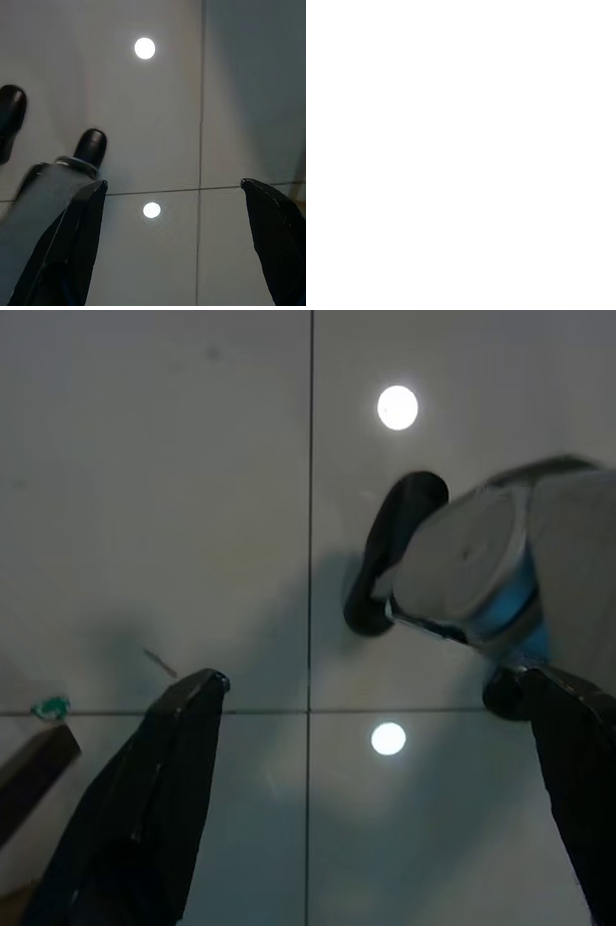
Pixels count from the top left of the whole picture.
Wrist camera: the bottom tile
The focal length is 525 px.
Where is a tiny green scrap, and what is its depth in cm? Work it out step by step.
Position in the image: (49, 705)
Endpoints: (31, 709), (70, 709)
Size in pixels = 70 − 31 = 39 px
Actual size ≈ 4.1 cm
Distance = focal length × actual size / size in pixels = 525 × 4.1 / 39 = 55.2 cm
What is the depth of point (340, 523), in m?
0.574
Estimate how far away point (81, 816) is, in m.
0.071
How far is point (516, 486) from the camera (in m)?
0.210
